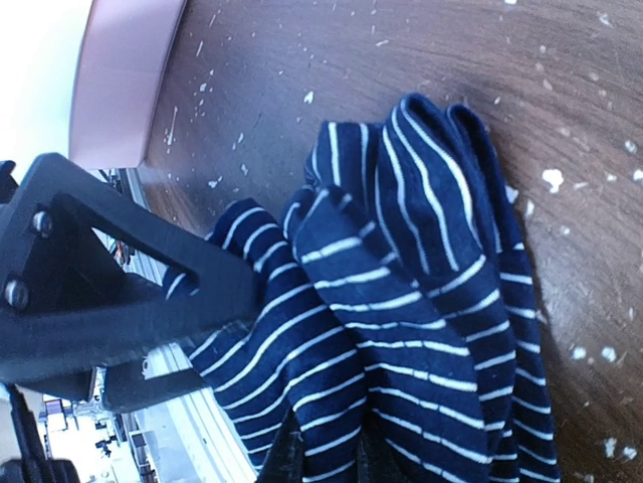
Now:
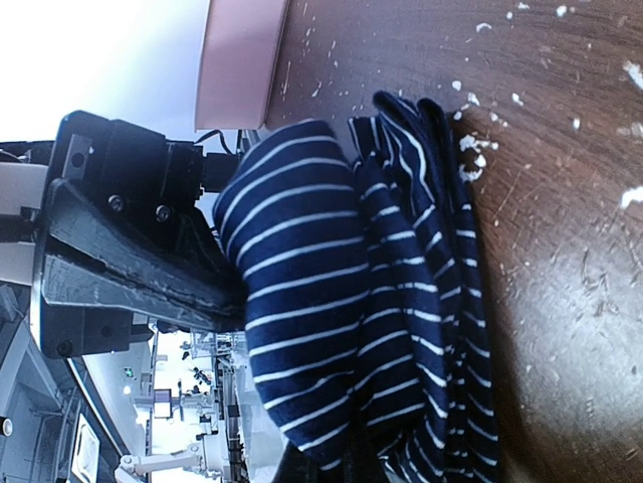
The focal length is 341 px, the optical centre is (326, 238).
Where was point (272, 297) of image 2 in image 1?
moved
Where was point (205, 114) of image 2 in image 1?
[79, 154]
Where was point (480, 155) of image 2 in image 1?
moved
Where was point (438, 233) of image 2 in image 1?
moved
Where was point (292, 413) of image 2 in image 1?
moved
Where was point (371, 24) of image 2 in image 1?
[301, 153]
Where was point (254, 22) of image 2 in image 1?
[137, 47]
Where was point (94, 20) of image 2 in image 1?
out of view
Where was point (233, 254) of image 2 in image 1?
moved
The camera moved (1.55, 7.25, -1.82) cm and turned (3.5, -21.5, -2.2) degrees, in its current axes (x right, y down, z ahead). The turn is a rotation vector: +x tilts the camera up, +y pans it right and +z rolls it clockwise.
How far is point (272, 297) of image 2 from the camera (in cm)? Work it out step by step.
In image 1: it moved, so can't triangulate
Estimated depth ≈ 7.6 cm
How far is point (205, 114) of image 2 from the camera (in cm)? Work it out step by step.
In image 1: (79, 154)
Lens distortion: too large to triangulate
Estimated depth ≈ 35.3 cm
